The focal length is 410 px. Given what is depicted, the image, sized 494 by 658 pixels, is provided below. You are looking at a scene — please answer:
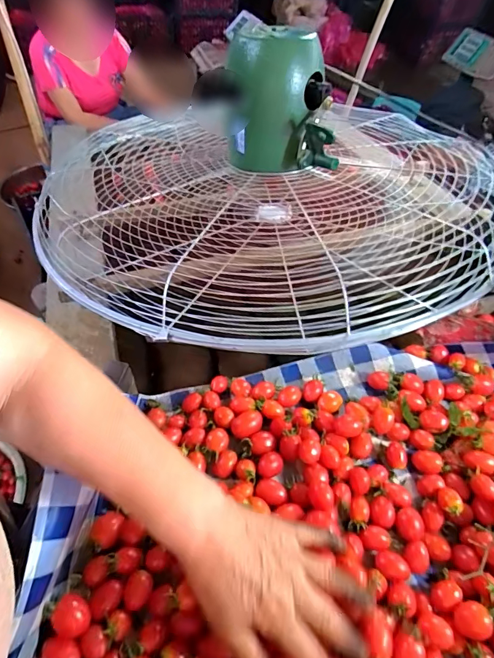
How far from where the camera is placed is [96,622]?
36.0 cm

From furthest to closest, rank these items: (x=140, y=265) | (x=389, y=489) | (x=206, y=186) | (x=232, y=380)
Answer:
(x=206, y=186)
(x=140, y=265)
(x=232, y=380)
(x=389, y=489)

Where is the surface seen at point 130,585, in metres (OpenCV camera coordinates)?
(-0.104, 0.227, 0.372)

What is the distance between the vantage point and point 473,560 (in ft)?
1.306

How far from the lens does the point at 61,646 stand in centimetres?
34.2

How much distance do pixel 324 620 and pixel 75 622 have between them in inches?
8.07

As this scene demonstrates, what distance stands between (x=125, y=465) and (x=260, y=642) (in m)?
0.174

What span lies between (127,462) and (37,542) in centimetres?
10.0

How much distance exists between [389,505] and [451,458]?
0.306 feet

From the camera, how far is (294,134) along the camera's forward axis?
57.2cm

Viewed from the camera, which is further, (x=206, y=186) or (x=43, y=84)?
(x=43, y=84)

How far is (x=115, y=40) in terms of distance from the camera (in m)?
1.771

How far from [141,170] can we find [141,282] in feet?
1.104

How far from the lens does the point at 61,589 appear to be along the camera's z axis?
0.368 meters

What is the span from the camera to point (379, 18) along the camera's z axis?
100.3cm

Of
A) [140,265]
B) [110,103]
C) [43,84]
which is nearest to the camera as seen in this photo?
[140,265]

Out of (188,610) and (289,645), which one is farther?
(188,610)

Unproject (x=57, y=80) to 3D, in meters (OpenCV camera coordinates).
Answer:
(-0.748, -0.985, 1.569)

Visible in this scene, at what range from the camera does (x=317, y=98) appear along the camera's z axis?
57.2 cm

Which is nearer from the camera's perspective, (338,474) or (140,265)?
(338,474)

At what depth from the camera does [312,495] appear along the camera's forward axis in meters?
0.418

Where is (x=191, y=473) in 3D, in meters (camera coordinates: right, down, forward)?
(-0.044, 0.115, 0.331)

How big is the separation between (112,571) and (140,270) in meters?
0.396
